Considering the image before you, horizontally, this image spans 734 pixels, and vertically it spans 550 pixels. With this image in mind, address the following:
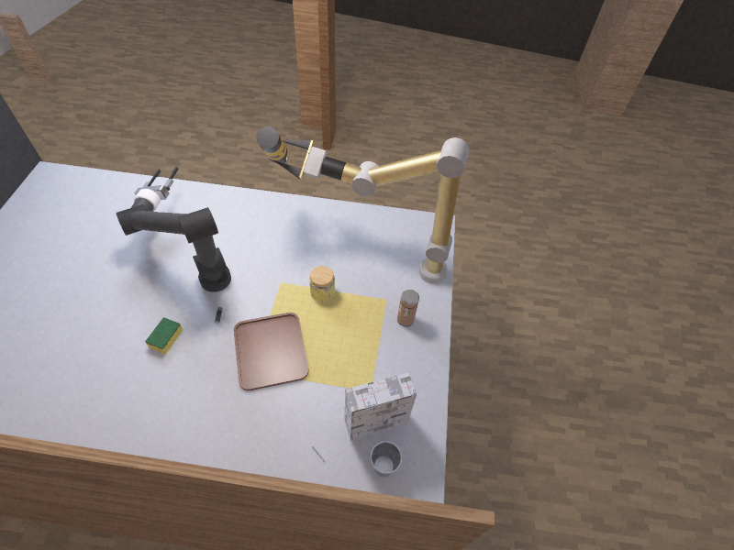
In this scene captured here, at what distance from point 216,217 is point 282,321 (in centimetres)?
50.5

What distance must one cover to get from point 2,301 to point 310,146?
1.058 m

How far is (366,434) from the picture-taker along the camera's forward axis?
1.278 metres

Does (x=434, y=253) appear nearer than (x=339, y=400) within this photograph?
No

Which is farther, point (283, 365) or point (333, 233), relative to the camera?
point (333, 233)

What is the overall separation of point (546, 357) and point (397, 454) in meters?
1.228

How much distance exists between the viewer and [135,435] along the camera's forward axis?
1268 millimetres

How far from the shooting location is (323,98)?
269.5cm

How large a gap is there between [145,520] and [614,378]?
74.46 inches

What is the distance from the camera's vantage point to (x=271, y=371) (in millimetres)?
1387

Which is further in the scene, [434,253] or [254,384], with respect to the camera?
[434,253]

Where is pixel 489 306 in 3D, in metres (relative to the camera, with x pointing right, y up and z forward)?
(0.589, -0.152, 2.343)

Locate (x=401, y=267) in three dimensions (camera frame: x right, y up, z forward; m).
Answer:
(0.116, 0.026, 1.637)

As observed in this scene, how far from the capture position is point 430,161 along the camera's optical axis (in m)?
1.251

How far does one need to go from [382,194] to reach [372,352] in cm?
149.3

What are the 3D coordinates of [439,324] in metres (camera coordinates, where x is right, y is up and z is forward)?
(0.223, -0.152, 1.511)

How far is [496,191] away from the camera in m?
2.826

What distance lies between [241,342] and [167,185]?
0.582 metres

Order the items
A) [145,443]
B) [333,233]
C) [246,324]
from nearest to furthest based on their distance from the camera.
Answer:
[145,443], [246,324], [333,233]

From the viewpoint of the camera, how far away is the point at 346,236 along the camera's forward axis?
1706mm

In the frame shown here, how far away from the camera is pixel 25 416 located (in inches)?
50.59

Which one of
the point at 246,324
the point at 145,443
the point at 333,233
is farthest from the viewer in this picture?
the point at 333,233

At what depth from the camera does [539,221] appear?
8.846ft
